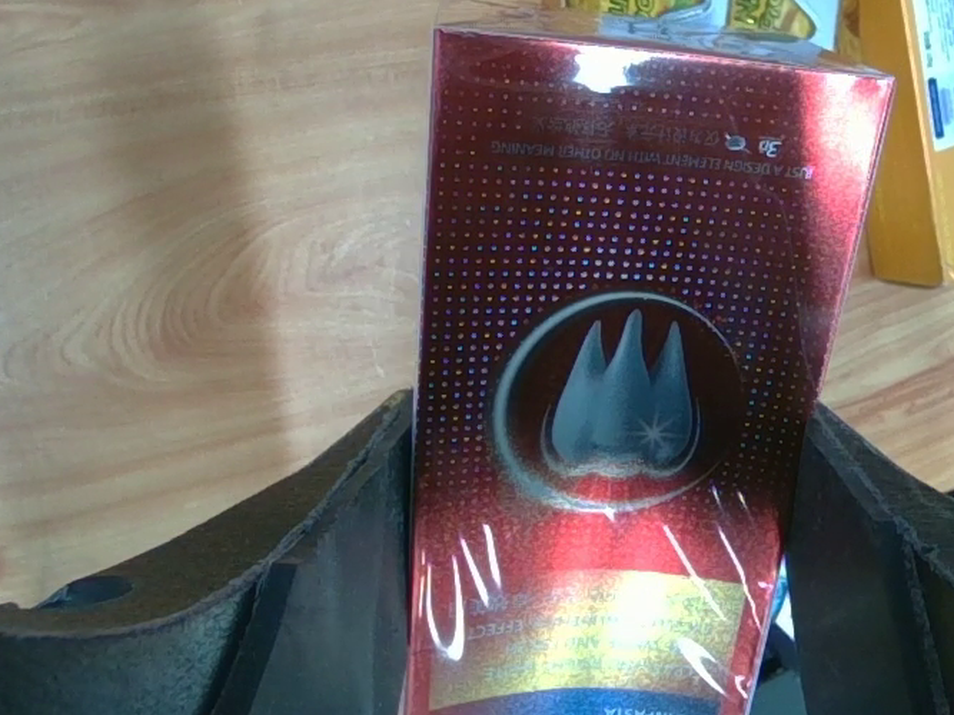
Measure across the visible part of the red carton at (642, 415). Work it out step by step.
True span ~ 5.2 cm
Endpoints: (415, 402), (808, 425)
Span in pixels = sqrt((808 - 415)**2 + (425 - 402)**2) = 394 px
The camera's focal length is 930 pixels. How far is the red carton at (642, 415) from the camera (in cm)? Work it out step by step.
Distance from the camera = focal length * true span / span in pixels = 930 * 5.2 / 394 = 12.3 cm
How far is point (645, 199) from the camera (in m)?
0.109
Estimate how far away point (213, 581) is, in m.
0.075
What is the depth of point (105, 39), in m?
0.251
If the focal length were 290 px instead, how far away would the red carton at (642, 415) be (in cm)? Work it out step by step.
Distance from the camera = focal length * true span / span in pixels = 290 * 5.2 / 394 = 3.8 cm
